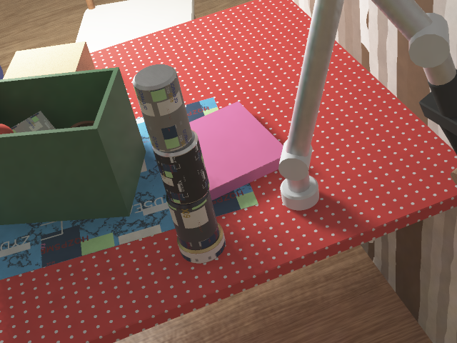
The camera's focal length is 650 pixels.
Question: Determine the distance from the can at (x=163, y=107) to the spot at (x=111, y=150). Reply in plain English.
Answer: About 0.30 m.

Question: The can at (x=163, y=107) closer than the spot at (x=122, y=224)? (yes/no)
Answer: Yes.

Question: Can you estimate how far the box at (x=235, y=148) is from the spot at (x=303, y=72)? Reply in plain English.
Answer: Close to 0.35 m.

